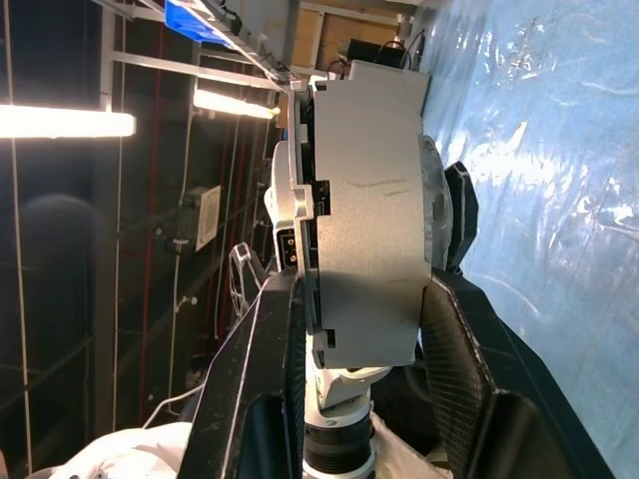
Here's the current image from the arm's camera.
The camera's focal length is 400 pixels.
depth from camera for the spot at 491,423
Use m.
0.061 m
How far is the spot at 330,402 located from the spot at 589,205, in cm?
21.6 cm
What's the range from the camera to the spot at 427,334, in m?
0.089 m
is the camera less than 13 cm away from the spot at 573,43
No
